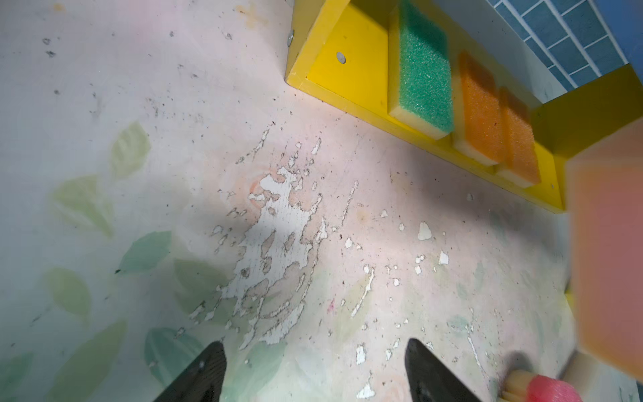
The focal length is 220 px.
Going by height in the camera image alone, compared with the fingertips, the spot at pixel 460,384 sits lower.
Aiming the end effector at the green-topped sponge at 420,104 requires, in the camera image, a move up.
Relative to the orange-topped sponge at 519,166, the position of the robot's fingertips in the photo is lower.
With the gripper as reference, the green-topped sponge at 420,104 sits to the right.
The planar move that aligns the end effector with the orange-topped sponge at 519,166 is 0.262 m to the right and 0.017 m up.
